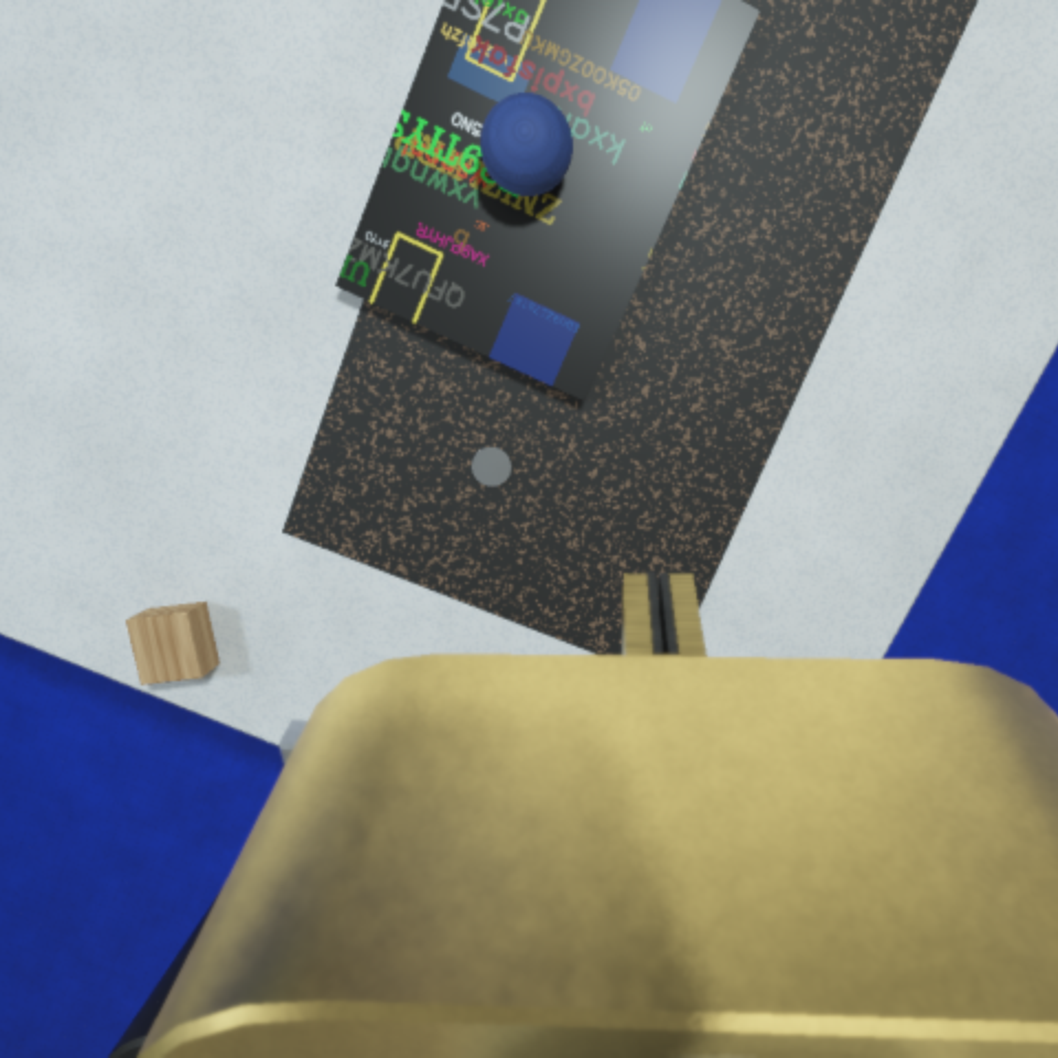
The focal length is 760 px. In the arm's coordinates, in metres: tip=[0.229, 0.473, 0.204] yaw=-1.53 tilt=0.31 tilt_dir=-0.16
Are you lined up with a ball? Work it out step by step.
Ball: at (525, 144)
Going straight down, the gripper lands at: (599, 471)
Gap right in the image ≈ -0.033 m
Gap up in the image ≈ 0.143 m
Image right, in the arm's axes = (cos(yaw), sin(yaw)) = (cos(-1.53), sin(-1.53)) = (0.041, -0.999)
Image up, in the arm's axes = (-sin(yaw), cos(yaw)) = (0.999, 0.041)
Move = gap right × image right + gap up × image up = -0.033 × (0.041, -0.999) + 0.143 × (0.999, 0.041) = (0.142, 0.039) m
Target = tip + move = (0.229, 0.473) + (0.142, 0.039) = (0.371, 0.512) m
Length of the move = √(0.142² + 0.039²) = 0.147 m
Lined up (within 0.02 m)? 0.147 ≥ 0.02, so no
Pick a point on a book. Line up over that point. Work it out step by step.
Book: at (576, 236)
Going straight down, the gripper lands at: (599, 471)
Gap right in the image ≈ -0.011 m
Gap up in the image ≈ 0.115 m
Image right, in the arm's axes = (cos(yaw), sin(yaw)) = (cos(-1.53), sin(-1.53)) = (0.041, -0.999)
Image up, in the arm's axes = (-sin(yaw), cos(yaw)) = (0.999, 0.041)
Move = gap right × image right + gap up × image up = -0.011 × (0.041, -0.999) + 0.115 × (0.999, 0.041) = (0.114, 0.016) m
Target = tip + move = (0.229, 0.473) + (0.114, 0.016) = (0.343, 0.489) m
Length of the move = √(0.114² + 0.016²) = 0.115 m
Lined up to begin with (within 0.02 m)? 0.115 ≥ 0.02, so no
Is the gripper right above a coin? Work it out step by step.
Coin: at (492, 466)
Going straight down, the gripper lands at: (599, 471)
Gap right in the image ≈ -0.056 m
Gap up in the image ≈ 0.003 m
Image right, in the arm's axes = (cos(yaw), sin(yaw)) = (cos(-1.53), sin(-1.53)) = (0.041, -0.999)
Image up, in the arm's axes = (-sin(yaw), cos(yaw)) = (0.999, 0.041)
Move = gap right × image right + gap up × image up = -0.056 × (0.041, -0.999) + 0.003 × (0.999, 0.041) = (0.001, 0.056) m
Target = tip + move = (0.229, 0.473) + (0.001, 0.056) = (0.230, 0.529) m
Length of the move = √(0.001² + 0.056²) = 0.056 m
Lined up (within 0.02 m)? 0.056 ≥ 0.02, so no
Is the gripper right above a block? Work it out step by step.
Block: at (173, 642)
Going straight down, the gripper lands at: (599, 471)
Gap right in the image ≈ -0.220 m
Gap up in the image ≈ -0.084 m
Image right, in the arm's axes = (cos(yaw), sin(yaw)) = (cos(-1.53), sin(-1.53)) = (0.041, -0.999)
Image up, in the arm's axes = (-sin(yaw), cos(yaw)) = (0.999, 0.041)
Move = gap right × image right + gap up × image up = -0.220 × (0.041, -0.999) + (-0.084) × (0.999, 0.041) = (-0.093, 0.216) m
Target = tip + move = (0.229, 0.473) + (-0.093, 0.216) = (0.136, 0.689) m
Length of the move = √((-0.093)² + 0.216²) = 0.235 m
Lined up (within 0.02 m)? 0.235 ≥ 0.02, so no
